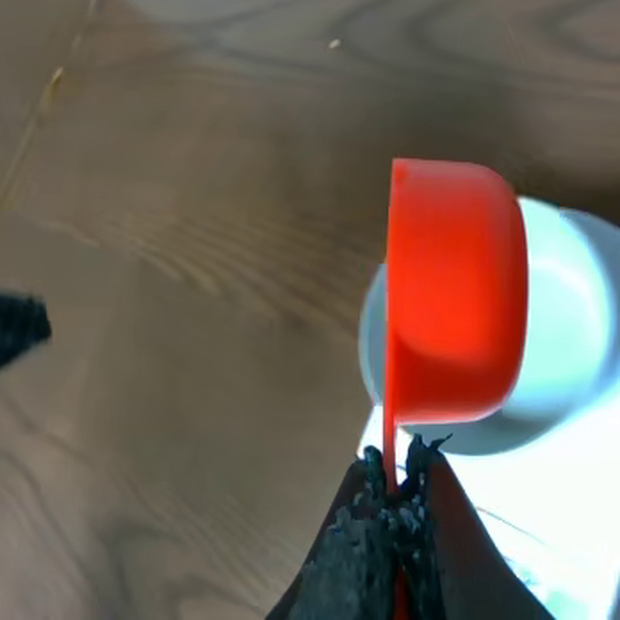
What's the minimum gripper opening that fits around the scoop at pixel (456, 237)? (in cm) Tell me briefly. Answer: The scoop at pixel (456, 237): about 2.3 centimeters.
how big is the scoop at pixel (456, 237) lengthwise
(in cm) Tell me briefly. Answer: I'd put the scoop at pixel (456, 237) at 4.6 centimeters.
Let me know the depth of the scoop at pixel (456, 237). (in cm) Tell me briefly. Answer: About 9.3 centimeters.
